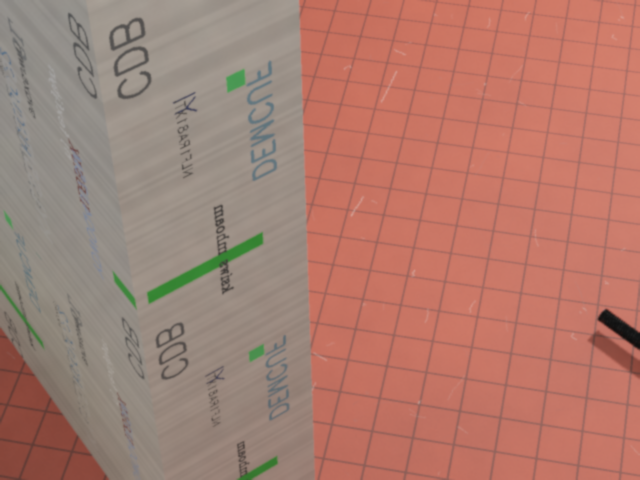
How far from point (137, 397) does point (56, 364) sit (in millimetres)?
87

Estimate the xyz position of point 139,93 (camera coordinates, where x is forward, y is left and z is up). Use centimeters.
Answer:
(37.0, 4.2, 3.4)

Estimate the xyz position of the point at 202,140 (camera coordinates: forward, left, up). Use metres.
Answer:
(0.394, 0.029, 0.025)

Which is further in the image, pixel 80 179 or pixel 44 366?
pixel 44 366

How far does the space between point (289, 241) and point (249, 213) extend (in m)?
0.023

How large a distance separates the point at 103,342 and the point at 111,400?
3.3cm

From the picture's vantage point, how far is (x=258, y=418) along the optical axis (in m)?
0.495

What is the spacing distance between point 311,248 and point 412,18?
0.144 meters

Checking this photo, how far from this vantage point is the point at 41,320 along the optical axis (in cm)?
53.4

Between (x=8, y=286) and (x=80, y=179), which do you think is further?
(x=8, y=286)

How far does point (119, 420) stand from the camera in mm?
502

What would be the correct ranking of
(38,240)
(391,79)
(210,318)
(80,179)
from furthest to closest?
(391,79)
(38,240)
(210,318)
(80,179)

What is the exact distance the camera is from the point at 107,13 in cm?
34.8

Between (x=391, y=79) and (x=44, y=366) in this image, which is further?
(x=391, y=79)

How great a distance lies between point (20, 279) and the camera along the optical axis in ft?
1.748

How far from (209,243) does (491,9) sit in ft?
1.095

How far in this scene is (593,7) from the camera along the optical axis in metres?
0.721

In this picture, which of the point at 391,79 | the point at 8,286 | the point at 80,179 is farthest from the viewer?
the point at 391,79

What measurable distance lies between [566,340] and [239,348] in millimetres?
177

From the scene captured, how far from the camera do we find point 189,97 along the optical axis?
38.1cm

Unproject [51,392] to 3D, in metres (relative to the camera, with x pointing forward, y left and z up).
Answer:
(0.577, 0.097, -0.055)

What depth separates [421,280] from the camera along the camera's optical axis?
0.617m

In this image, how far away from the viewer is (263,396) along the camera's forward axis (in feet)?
1.602
